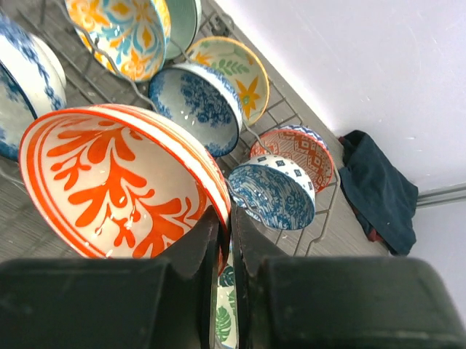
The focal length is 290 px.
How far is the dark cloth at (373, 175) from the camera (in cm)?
65.2
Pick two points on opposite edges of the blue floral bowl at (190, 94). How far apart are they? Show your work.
Physical span: about 10.6 cm
Edge pixels: (161, 71), (239, 133)
Apparent span = sqrt((239 - 161)^2 + (133 - 71)^2) = 100 px
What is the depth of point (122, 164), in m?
0.17
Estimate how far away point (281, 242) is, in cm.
44.5
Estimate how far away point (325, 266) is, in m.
0.03
